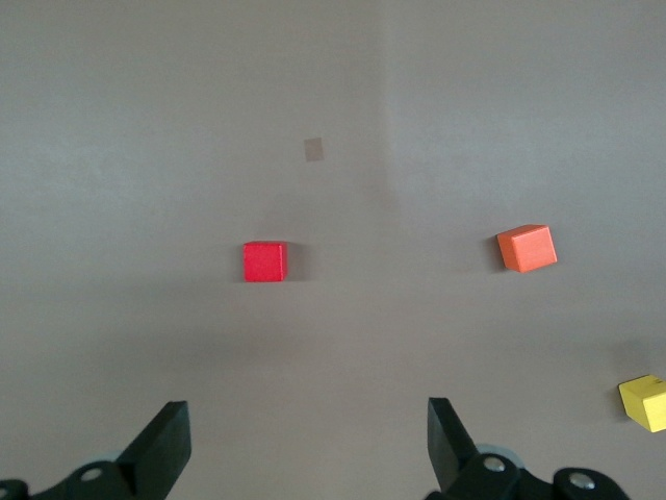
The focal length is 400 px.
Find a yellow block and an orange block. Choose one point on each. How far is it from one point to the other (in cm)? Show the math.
Yellow block: pixel (645, 403), depth: about 52.8 cm
Orange block: pixel (526, 247), depth: about 50.5 cm
Gap in the image plane: about 26.7 cm
Depth gap = 52.8 - 50.5 = 2.3 cm
Total distance = sqrt(gap in the image plane^2 + depth gap^2) = sqrt(26.7^2 + 2.3^2) = 26.8 cm
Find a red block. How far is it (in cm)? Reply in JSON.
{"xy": [264, 260], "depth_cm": 50.5}
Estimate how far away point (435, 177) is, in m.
0.543
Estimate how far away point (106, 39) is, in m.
0.523
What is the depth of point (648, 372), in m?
0.571
